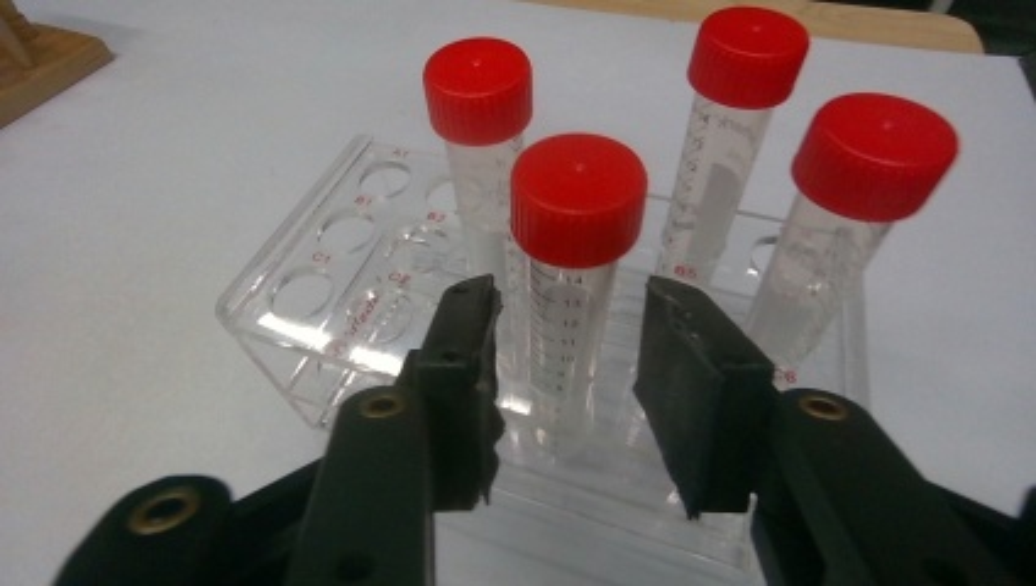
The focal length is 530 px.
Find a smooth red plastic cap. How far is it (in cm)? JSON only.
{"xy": [577, 177], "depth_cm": 6.7}
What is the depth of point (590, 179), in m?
0.066
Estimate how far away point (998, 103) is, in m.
0.283
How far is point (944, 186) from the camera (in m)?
0.249
